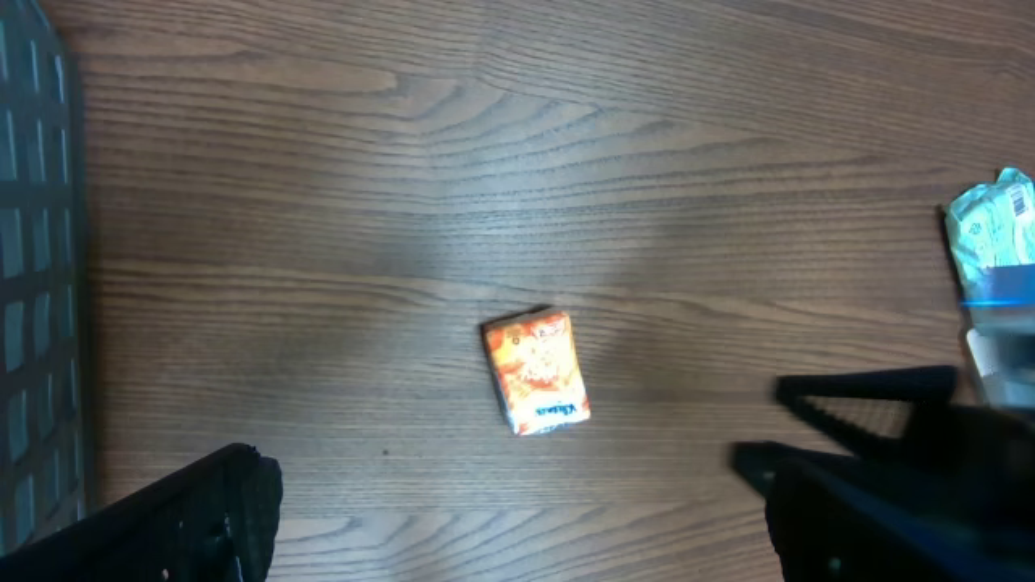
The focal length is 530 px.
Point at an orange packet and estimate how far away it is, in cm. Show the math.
Location: (529, 340)
Edges: (524, 315), (549, 430)
Size in pixels = sqrt((549 - 524)^2 + (430 - 315)^2) = 118 px
Physical size ≈ 7.8 cm
Depth = focal length * physical size / size in pixels = 530 * 7.8 / 118 = 35.0 cm
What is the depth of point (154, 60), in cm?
28.0
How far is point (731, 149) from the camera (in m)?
0.37
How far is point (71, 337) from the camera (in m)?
0.26
